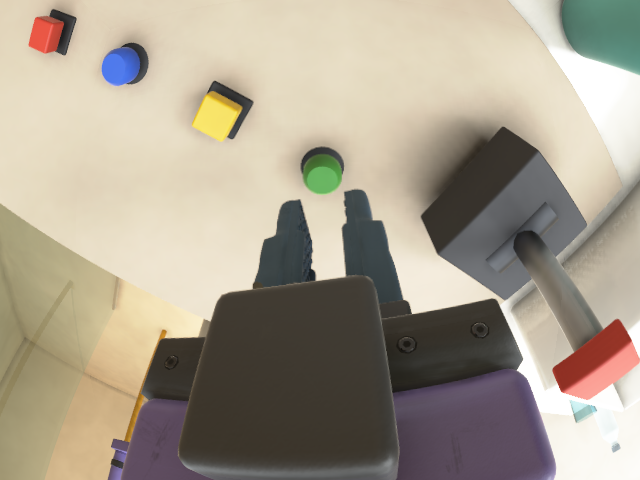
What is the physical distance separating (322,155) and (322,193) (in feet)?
0.083

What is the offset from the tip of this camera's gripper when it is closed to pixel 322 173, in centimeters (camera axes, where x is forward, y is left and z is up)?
(3.8, 0.2, 3.1)

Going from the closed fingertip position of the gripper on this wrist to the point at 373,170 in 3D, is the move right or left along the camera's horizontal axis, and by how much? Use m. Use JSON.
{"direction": "right", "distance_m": 0.035}

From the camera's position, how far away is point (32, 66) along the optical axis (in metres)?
0.148

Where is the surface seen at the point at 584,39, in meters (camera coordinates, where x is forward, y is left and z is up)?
(0.125, -0.180, 0.137)

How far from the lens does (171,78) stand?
174 millimetres

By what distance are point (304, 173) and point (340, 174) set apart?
0.92 inches

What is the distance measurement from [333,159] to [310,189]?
0.025m

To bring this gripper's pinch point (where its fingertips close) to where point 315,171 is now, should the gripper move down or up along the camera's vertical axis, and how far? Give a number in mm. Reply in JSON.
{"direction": "up", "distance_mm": 33}

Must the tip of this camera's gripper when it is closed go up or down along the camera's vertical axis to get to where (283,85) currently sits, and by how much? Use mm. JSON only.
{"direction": "up", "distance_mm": 88}

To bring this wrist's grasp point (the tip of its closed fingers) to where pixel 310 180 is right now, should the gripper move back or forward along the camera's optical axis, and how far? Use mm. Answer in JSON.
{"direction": "forward", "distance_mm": 41}

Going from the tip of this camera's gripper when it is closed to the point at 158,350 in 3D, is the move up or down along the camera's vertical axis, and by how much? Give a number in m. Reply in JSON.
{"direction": "down", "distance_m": 0.043}

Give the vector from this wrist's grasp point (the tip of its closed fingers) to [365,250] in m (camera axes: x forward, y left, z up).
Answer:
(-0.049, -0.012, -0.015)

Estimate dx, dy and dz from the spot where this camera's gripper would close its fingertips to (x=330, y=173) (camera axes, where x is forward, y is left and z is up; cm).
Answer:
(3.8, -0.3, 3.1)

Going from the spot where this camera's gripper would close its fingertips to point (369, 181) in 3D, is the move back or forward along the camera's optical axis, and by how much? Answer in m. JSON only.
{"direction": "forward", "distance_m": 0.065}

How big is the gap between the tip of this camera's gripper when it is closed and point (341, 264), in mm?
120

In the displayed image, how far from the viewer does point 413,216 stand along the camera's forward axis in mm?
241

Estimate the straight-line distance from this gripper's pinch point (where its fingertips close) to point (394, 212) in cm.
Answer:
9.9

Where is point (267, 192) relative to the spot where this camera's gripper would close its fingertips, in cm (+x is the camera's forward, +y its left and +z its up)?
(7.1, 4.3, 2.4)

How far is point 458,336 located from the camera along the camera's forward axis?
2.51 inches
